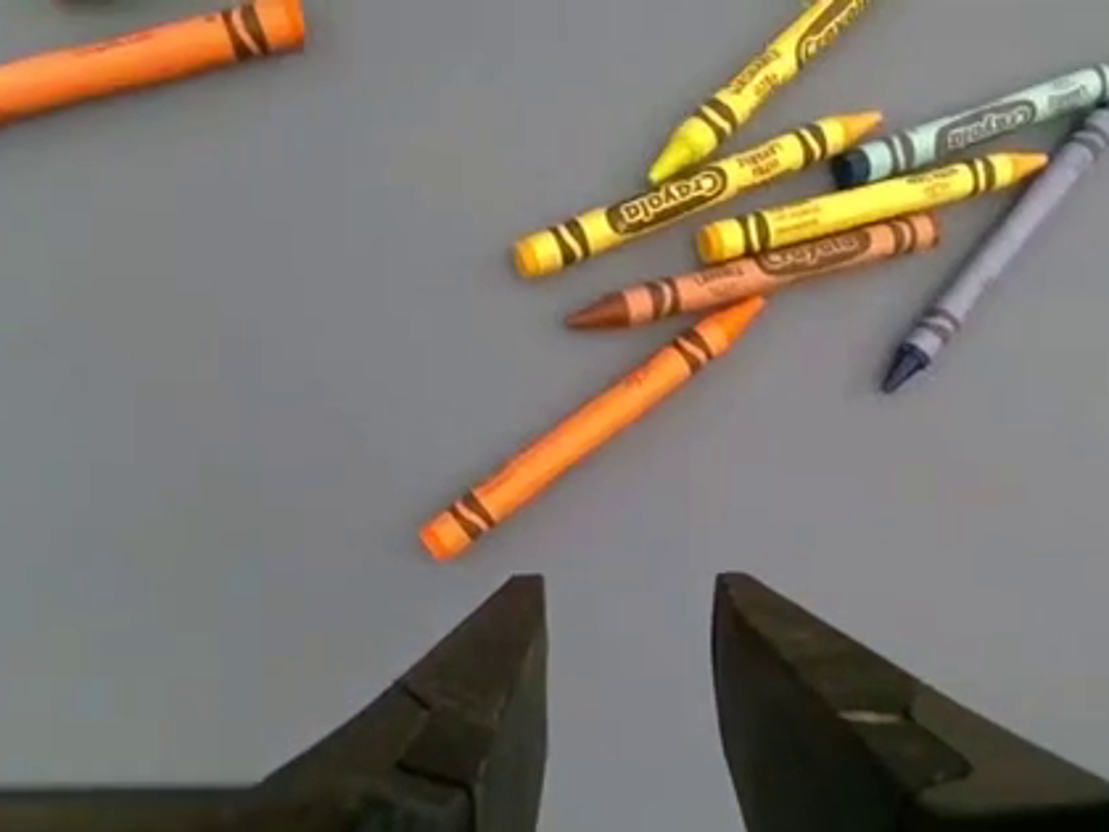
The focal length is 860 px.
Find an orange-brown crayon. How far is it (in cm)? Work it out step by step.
Position in the image: (701, 344)
Opposite edges: (429, 548), (762, 301)
Apparent span = √((762 − 429)² + (548 − 301)²) = 415 px
Actual span ≈ 9.2 cm
Depth = focal length × actual span / apparent span = 860 × 9.2 / 415 = 19.1 cm
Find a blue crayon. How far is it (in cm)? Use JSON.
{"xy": [941, 320], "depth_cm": 20.3}
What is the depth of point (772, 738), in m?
0.087
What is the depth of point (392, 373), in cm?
18.1
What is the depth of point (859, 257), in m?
0.197
